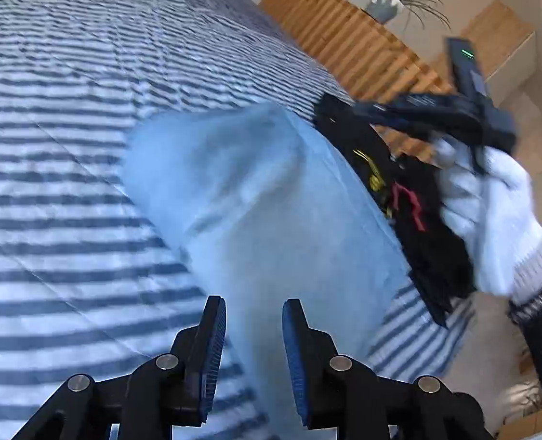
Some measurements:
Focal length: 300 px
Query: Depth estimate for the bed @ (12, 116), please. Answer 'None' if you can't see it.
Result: 0.199 meters
